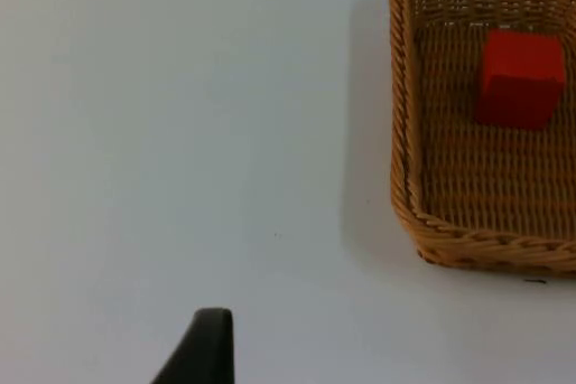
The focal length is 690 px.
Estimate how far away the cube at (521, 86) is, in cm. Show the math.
Actual span ≈ 6.8 cm
Endpoints: (516, 127), (528, 33)
Span in the image = sqrt((528 - 516)^2 + (127 - 33)^2) = 95 px
Depth = focal length * actual span / span in the image = 690 * 6.8 / 95 = 49.4 cm
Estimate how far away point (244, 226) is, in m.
0.475
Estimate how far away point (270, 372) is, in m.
0.409
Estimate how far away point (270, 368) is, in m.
0.410
